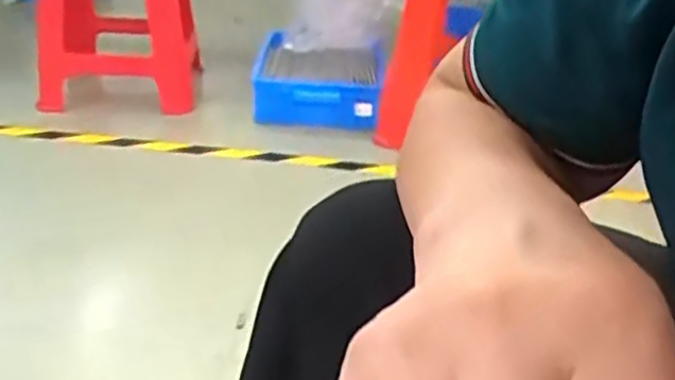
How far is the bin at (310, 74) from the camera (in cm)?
169.2
